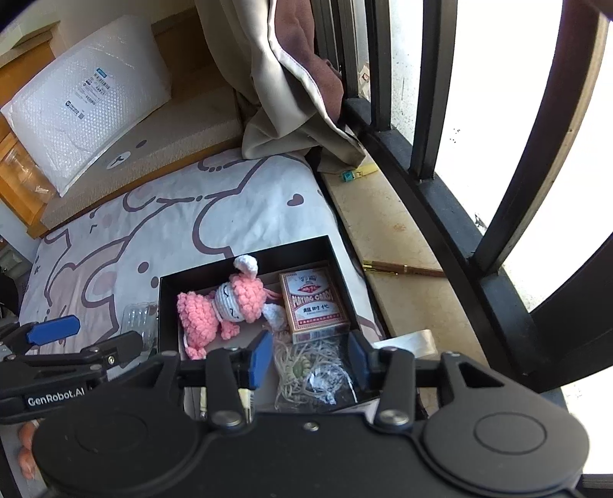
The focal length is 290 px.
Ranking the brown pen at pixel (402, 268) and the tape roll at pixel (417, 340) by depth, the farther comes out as the brown pen.
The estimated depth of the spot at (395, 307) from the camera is 37 cm.
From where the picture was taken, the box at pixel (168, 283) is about 30 cm away.
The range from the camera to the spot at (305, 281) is 32 cm.
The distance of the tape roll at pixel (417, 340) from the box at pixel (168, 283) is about 29 cm.
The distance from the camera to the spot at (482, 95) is 19 cm.
